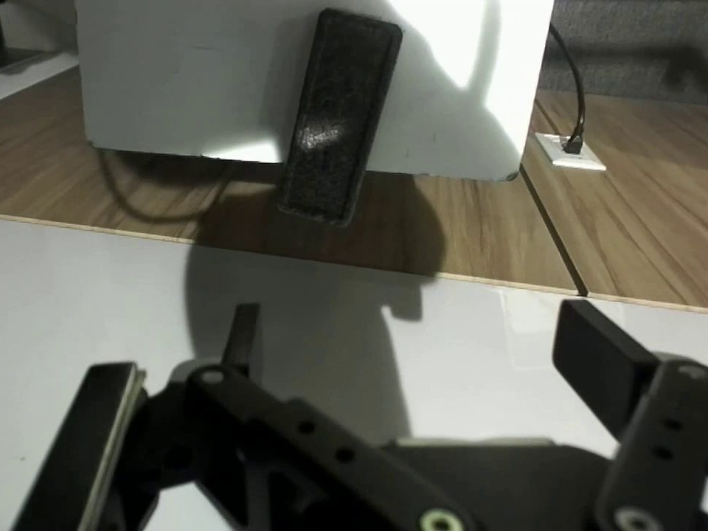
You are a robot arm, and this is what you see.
- depth to the white outlet located at <569, 153>: 950mm
- viewer distance to the wooden strip located at <477, 228>: 685mm
- the spot at <523, 257> camera distance: 636mm
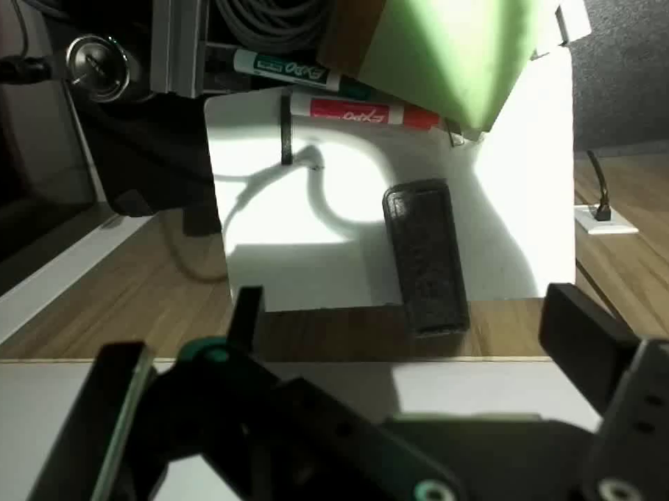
- depth to the red marker located at <357, 111>: 425mm
- viewer distance to the spot at <387, 482>: 70mm
- the spot at <632, 232> camera distance: 940mm
